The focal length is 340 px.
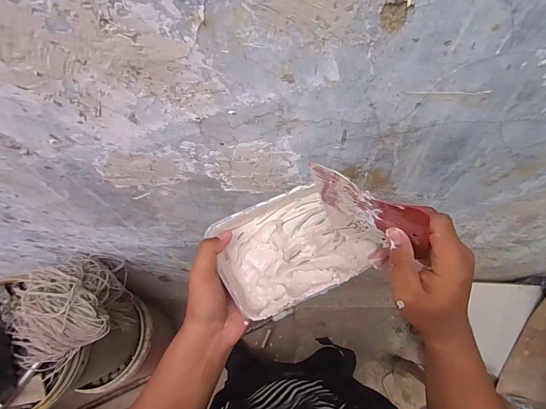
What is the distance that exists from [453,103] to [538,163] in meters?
0.210

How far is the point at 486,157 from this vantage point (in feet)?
1.472

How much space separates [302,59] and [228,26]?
70mm

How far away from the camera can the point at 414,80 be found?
0.331 m

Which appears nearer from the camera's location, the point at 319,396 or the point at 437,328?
the point at 437,328

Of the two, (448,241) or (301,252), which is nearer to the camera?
(448,241)

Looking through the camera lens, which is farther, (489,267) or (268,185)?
(489,267)

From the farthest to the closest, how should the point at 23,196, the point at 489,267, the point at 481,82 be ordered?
1. the point at 489,267
2. the point at 23,196
3. the point at 481,82

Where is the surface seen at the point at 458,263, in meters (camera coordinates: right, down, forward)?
(0.151, 0.049, 0.265)

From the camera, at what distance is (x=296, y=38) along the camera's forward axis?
295mm

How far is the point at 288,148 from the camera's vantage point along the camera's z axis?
442 mm

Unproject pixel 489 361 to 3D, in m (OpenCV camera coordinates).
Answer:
(0.836, 0.607, 1.235)

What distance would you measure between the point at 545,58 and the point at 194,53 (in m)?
0.316

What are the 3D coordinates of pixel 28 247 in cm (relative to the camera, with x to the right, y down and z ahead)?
(-57.3, 10.3, 84.7)

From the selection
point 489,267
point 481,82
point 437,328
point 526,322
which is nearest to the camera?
point 437,328

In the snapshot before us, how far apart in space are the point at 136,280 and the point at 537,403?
1.583 metres

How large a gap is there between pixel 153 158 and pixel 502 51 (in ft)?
1.351

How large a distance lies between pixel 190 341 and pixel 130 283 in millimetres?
913

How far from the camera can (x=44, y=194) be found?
0.584 metres

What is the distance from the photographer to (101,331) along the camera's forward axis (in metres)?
0.746

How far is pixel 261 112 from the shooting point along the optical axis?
380mm

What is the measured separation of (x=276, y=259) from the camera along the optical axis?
15.19 inches

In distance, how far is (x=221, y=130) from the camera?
413 millimetres
